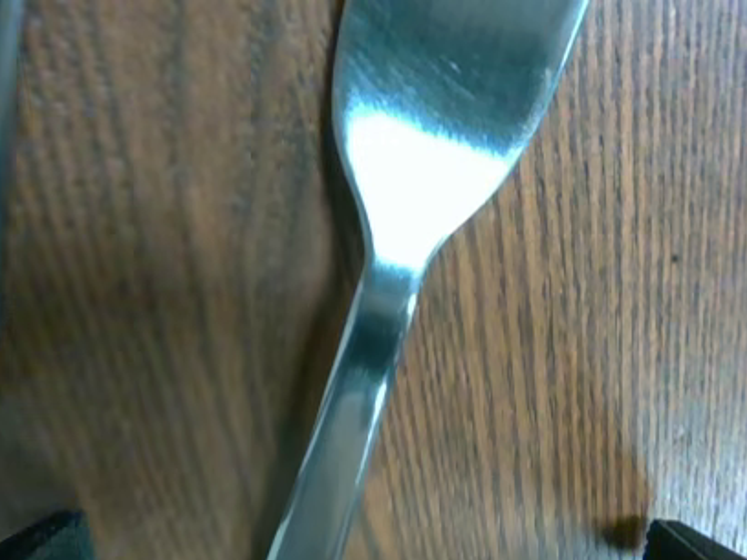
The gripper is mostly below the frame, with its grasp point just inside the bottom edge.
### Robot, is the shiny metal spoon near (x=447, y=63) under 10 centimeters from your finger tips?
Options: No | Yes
Yes

